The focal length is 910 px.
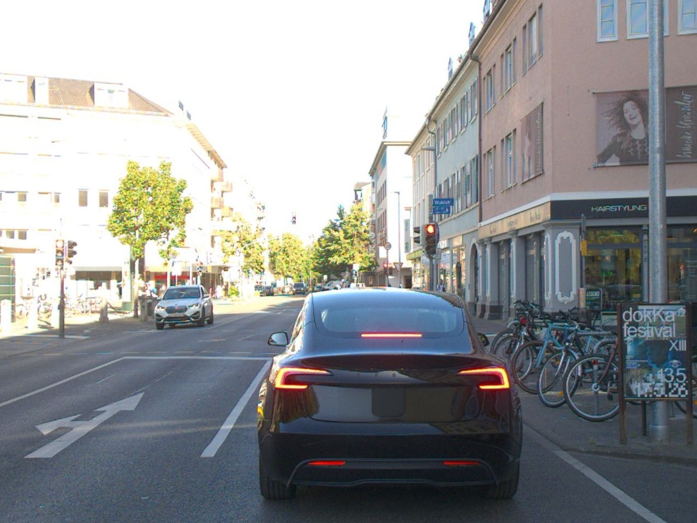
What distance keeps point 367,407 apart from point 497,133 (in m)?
31.3

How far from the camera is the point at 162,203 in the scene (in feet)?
146

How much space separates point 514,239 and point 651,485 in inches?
1035

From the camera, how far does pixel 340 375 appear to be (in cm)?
562

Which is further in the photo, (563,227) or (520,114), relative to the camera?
(520,114)

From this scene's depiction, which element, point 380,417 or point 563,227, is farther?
point 563,227

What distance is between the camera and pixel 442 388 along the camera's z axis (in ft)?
18.7

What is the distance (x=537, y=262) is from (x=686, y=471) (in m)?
23.1

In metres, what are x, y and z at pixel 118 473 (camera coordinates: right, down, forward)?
(-1.85, 1.63, 7.31)

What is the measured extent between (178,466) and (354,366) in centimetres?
251

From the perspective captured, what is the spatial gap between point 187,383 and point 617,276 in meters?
22.4

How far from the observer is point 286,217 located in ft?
212

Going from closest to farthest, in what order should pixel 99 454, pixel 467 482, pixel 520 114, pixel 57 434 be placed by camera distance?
pixel 467 482 < pixel 99 454 < pixel 57 434 < pixel 520 114

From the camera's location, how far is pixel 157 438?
29.5 ft

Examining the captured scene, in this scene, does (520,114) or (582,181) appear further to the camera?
(520,114)

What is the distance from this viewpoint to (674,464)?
7.66 metres

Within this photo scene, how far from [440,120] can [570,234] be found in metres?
26.9

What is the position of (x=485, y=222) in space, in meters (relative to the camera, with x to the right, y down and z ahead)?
(5.79, -1.58, 38.32)

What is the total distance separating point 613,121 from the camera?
2688 cm

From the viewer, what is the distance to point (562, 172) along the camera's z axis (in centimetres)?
2732

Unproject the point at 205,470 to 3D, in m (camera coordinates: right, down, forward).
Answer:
(-1.17, 1.63, 7.42)

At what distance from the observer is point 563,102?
2735 centimetres

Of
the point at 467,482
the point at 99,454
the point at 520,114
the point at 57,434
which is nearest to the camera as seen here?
the point at 467,482
